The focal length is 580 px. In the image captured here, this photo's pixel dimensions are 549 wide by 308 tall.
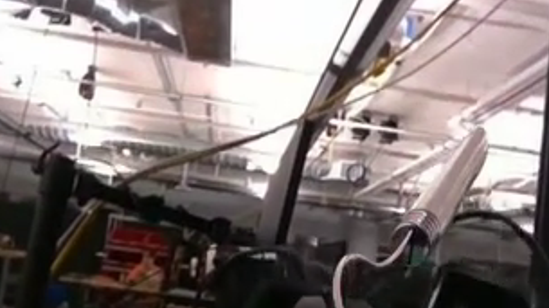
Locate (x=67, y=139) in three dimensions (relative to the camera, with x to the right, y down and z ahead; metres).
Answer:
(-1.934, -0.120, 5.507)

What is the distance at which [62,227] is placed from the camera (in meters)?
1.05

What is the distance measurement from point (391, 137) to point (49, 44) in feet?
10.14

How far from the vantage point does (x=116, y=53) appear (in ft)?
16.34

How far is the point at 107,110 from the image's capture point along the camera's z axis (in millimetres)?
5532

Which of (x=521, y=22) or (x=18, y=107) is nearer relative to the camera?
(x=521, y=22)

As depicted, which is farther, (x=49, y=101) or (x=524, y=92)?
(x=49, y=101)

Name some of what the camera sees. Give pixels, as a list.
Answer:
- silver tube (436, 200)

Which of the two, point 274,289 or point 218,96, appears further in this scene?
point 218,96

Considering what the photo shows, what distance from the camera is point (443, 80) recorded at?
463.5 cm

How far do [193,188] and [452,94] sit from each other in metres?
2.31

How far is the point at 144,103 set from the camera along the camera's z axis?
5.55m

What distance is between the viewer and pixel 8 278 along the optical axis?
5043 mm

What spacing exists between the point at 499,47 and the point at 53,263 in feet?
11.96

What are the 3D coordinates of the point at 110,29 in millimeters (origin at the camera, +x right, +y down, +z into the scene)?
(-1099, -819, 4038)

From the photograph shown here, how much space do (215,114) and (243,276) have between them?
5.07 m

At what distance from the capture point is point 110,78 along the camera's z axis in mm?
5409

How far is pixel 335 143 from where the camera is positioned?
547.8 centimetres
